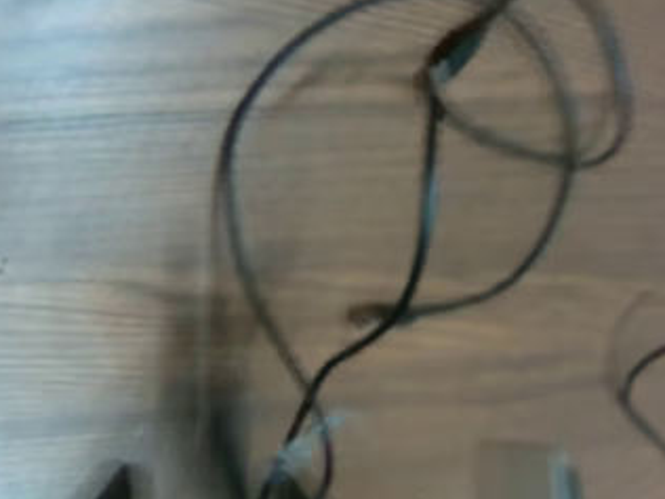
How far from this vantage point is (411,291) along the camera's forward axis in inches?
15.93

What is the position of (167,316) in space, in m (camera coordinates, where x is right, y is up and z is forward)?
(-0.079, -0.032, 0.319)

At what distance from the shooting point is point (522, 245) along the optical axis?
1.467 feet

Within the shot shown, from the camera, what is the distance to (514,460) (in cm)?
21.4

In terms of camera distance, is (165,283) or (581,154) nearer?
(165,283)

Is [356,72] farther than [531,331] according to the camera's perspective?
No

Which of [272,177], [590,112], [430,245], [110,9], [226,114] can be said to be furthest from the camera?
[590,112]

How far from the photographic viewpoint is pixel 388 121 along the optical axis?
363mm

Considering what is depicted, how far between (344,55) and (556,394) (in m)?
0.298

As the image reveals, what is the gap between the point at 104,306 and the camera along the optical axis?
299mm

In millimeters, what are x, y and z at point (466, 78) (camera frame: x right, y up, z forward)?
(69, 92, 386)

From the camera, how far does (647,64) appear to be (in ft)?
1.531

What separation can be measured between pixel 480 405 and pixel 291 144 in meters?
0.232

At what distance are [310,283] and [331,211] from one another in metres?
0.039

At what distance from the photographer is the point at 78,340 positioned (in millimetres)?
296

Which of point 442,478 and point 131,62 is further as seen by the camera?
point 442,478

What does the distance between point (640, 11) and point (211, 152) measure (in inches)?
11.56

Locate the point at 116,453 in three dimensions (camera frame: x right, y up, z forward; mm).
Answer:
(-106, -101, 322)

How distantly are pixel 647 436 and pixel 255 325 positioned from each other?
390 millimetres

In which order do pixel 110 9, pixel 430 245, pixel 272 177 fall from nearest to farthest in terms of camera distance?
pixel 110 9, pixel 272 177, pixel 430 245

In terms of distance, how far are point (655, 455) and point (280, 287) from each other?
411mm

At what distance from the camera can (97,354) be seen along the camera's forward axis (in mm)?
303

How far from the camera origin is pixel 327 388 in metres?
0.388
